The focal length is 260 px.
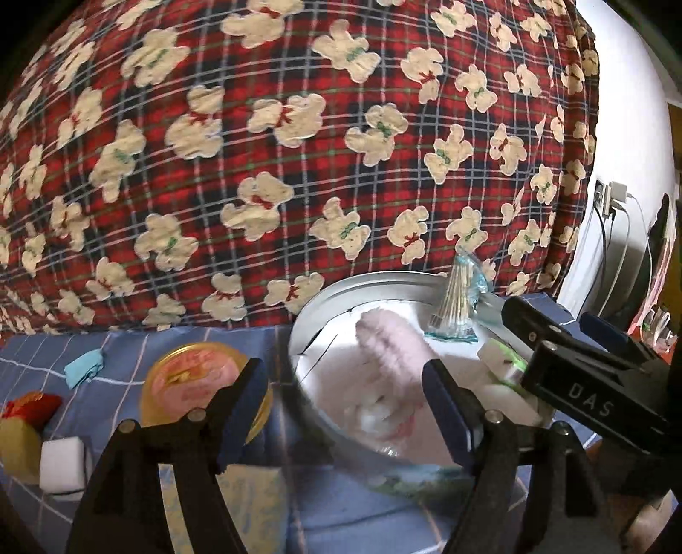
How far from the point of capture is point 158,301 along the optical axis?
26.7 centimetres

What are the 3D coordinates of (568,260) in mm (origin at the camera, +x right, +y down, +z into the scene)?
(469, -70, 394)

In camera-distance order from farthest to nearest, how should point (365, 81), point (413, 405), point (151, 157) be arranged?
point (365, 81), point (151, 157), point (413, 405)

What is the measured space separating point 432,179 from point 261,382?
30.0 cm

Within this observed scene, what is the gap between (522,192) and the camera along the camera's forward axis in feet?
1.089

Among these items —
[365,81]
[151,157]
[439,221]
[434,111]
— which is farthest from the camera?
[439,221]

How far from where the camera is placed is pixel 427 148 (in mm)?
271

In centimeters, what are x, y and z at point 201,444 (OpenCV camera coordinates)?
(-4.2, 4.5, 6.0)

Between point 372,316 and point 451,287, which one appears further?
point 451,287

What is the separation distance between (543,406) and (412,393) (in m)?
0.142

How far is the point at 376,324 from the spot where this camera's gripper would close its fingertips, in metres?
0.043

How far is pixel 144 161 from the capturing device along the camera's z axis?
0.177 meters

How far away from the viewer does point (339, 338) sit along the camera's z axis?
30.3 cm

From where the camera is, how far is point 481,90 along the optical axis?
0.780ft

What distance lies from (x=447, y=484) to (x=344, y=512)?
0.248 ft

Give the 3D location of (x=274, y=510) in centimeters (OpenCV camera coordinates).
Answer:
(-3.6, 11.4, 9.9)

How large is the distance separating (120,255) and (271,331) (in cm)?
21.5

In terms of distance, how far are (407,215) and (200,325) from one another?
0.995ft

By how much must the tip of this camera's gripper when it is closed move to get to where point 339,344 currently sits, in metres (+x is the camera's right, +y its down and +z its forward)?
(-0.004, 0.023, 0.166)

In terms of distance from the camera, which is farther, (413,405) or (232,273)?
(232,273)

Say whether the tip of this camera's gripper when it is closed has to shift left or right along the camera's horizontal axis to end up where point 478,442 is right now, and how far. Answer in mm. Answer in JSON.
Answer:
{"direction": "right", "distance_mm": 41}

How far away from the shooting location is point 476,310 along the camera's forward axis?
0.303 m

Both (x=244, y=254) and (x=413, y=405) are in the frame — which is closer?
(x=413, y=405)

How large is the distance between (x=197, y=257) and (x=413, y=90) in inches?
12.05

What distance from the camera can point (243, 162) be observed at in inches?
8.62

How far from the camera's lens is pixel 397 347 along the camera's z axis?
15.3 cm

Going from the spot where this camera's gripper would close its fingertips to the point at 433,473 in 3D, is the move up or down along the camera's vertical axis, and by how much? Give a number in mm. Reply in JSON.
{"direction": "down", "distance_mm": 69}
